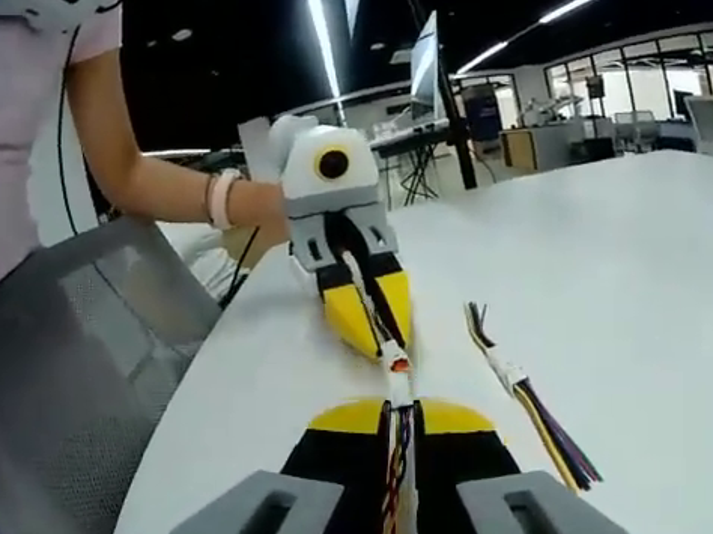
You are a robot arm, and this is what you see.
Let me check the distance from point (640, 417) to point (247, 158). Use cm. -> Best guess: 578.8 centimetres.
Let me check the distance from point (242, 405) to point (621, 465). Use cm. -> Best guess: 22.0 centimetres.
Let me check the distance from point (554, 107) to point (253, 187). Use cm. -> Best guess: 527.2 centimetres.
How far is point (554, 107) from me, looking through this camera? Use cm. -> I'd say 379.2 centimetres.
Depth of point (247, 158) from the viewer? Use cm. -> It's 513.0 centimetres away.
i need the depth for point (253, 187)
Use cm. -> That's 30.9 centimetres.
